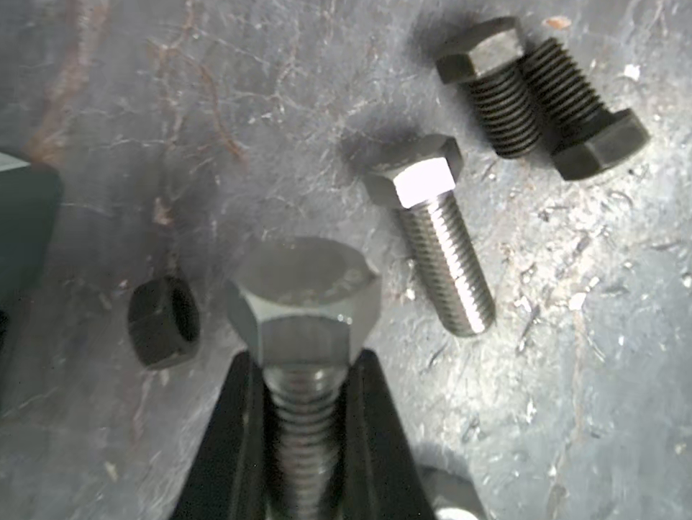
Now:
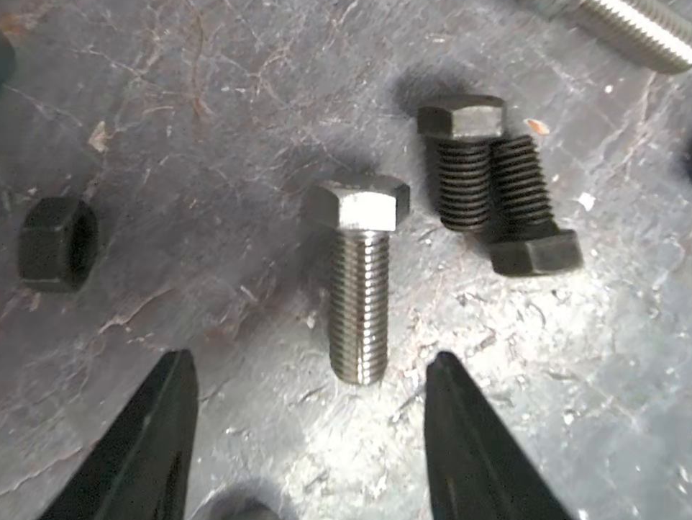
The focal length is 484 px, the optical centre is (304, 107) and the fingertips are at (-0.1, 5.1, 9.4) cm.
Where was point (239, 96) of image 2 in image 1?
[267, 121]
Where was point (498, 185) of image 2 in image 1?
[540, 97]
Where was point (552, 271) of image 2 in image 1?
[621, 158]
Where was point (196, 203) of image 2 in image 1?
[267, 233]
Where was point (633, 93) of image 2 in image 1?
out of view
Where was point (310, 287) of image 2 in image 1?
[398, 263]
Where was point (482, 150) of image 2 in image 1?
[511, 73]
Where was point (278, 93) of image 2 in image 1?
[300, 103]
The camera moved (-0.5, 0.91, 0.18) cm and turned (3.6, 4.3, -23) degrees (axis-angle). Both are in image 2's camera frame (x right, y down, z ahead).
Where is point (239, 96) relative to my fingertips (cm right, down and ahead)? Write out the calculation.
Same point in image 1: (267, 121)
Lens distortion: small
With the camera's turn undone = (267, 121) rotated by (-3.6, -4.3, 23) degrees = (222, 128)
Disparity in y = 128 − 96 = 32 px
Pixels from centre = 128 − 107 = 21 px
Depth = (focal length × move down − pixels from centre × move ahead) / disparity = (484 × 0.91 − 21 × 0.18) / 32 = (440.44 − 3.78) / 32 = 436.66 / 32 = 13.6 cm
Right of the camera = (x − centre x) × depth / focal length = (239 − 304) × 13.6 / 484 = -1.8 cm
Down from the camera = (y − centre y) × depth / focal length = (96 − 107) × 13.6 / 484 = -0.3 cm
From the fingertips = (right, down, depth) − fingertips = (-1.8, -0.3, 13.6) − (-0.1, 5.1, 9.4) = (-1.7, -5.4, 4.2) cm
Between the fingers? no
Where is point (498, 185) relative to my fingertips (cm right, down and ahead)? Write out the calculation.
Same point in image 1: (540, 97)
Lens distortion: small, but non-square pixels can throw off triangulation
Depth ≈ 13.4 cm
Right of the camera ≈ 5.4 cm
Down from the camera ≈ 2.0 cm
From the fingertips = (right, down, depth) − fingertips = (5.4, 2.0, 13.4) − (-0.1, 5.1, 9.4) = (5.5, -3.1, 4.0) cm
Between the fingers? no
